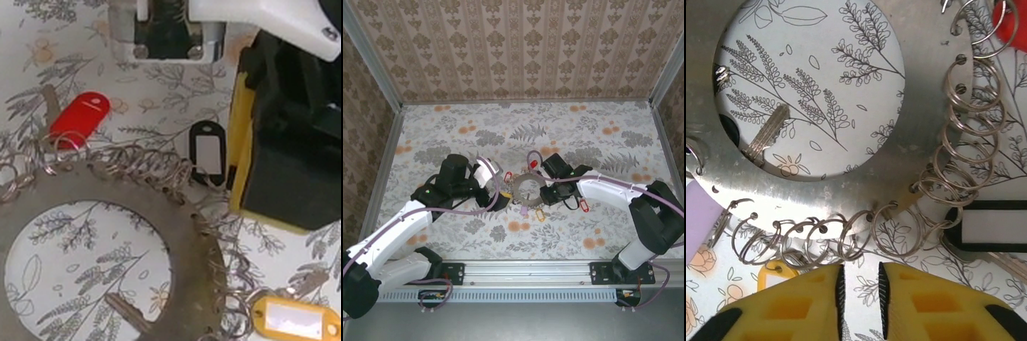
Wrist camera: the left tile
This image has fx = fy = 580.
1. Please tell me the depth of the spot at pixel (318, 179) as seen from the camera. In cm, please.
Maybe 22.5 centimeters.
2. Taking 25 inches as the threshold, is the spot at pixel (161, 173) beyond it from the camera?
nope
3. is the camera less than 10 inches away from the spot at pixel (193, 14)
yep
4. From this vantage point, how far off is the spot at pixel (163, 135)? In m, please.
The depth is 0.350 meters.
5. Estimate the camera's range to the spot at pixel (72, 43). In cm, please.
Depth: 38.6 centimeters.
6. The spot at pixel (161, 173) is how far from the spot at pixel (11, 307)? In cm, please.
It comes to 11.4 centimeters.
